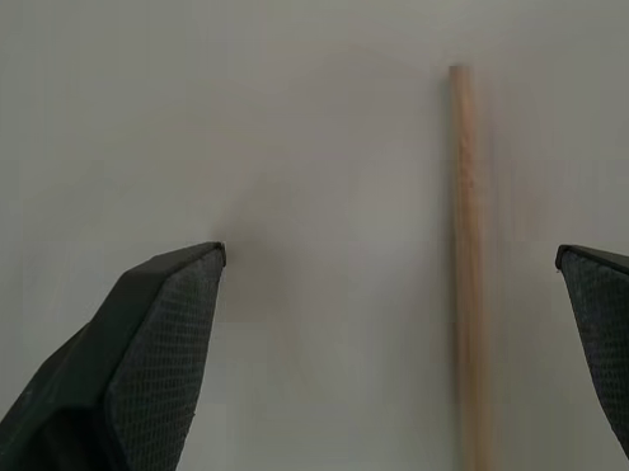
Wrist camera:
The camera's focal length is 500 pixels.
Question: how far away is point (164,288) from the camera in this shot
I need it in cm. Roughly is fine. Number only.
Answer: 7

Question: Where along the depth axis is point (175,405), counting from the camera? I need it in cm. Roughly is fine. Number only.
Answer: 8

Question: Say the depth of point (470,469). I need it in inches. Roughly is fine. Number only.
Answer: 4

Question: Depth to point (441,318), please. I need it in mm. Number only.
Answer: 112

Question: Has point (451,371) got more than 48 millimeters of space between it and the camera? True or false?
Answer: True

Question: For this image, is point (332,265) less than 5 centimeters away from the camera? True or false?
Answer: False

